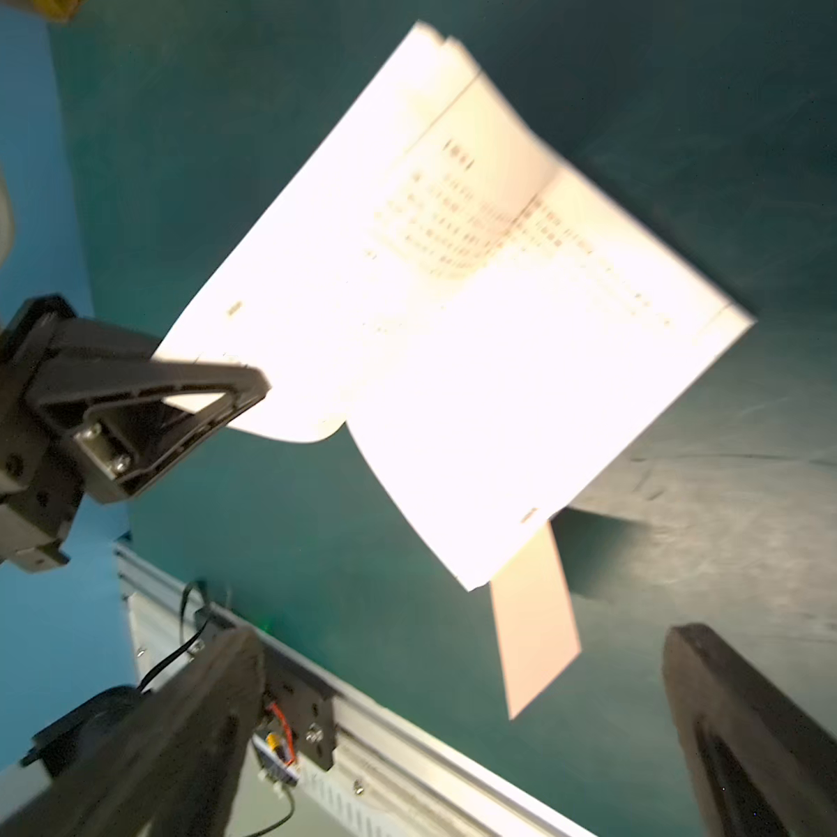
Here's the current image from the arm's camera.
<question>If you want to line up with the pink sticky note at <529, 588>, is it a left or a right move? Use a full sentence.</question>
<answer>Relative to the gripper, the pink sticky note at <529, 588> is on the right.</answer>
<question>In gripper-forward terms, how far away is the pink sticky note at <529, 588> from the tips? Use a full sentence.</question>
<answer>The approach depth from the fingertips to the pink sticky note at <529, 588> is about 4 inches.</answer>
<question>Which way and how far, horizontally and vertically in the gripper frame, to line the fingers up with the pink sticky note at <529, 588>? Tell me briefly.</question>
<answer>It's 1 inch to the right and 4 inches down.</answer>
